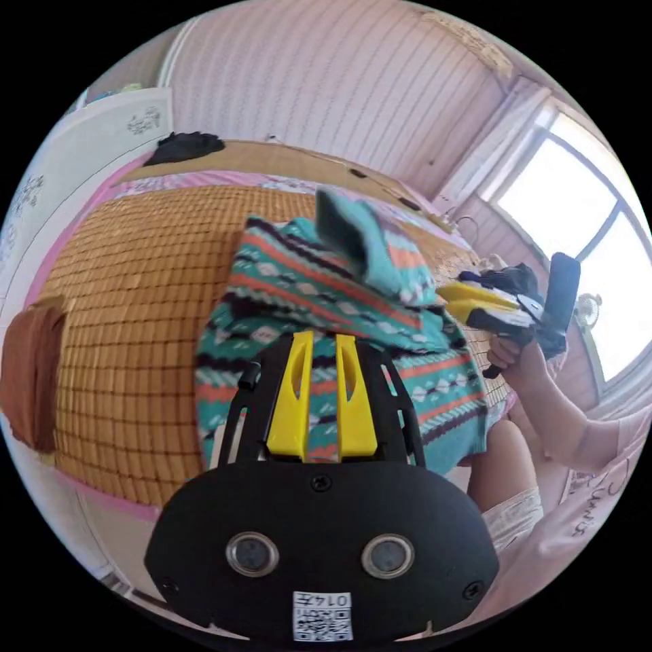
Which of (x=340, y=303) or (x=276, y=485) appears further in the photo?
(x=340, y=303)

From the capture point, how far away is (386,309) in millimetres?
344

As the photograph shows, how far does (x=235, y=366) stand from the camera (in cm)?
21.3

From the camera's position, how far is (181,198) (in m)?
0.360

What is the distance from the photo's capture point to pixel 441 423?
27.6 cm

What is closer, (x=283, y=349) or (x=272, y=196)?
(x=283, y=349)

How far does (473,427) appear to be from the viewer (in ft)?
0.974

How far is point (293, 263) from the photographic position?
0.318m

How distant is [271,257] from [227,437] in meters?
0.299

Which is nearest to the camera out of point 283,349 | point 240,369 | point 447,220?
point 283,349

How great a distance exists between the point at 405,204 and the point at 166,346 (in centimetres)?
123.7

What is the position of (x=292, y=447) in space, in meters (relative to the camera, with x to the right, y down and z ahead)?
(-0.013, 0.041, 0.060)

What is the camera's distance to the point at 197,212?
34.9 centimetres

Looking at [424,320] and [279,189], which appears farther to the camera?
[279,189]

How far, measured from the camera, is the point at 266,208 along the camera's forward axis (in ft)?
1.421

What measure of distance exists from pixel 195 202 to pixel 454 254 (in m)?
1.069

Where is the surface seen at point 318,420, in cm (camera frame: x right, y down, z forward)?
(-1.1, 11.0, 22.3)

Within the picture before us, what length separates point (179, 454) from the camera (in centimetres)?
15.2

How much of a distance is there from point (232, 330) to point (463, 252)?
1201mm

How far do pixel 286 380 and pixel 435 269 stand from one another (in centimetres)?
69.2

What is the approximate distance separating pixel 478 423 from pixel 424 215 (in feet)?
3.783

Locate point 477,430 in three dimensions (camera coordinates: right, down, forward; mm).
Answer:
(320, 211, 300)

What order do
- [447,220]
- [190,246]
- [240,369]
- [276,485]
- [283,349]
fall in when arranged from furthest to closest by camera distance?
[447,220] > [190,246] > [240,369] > [283,349] > [276,485]
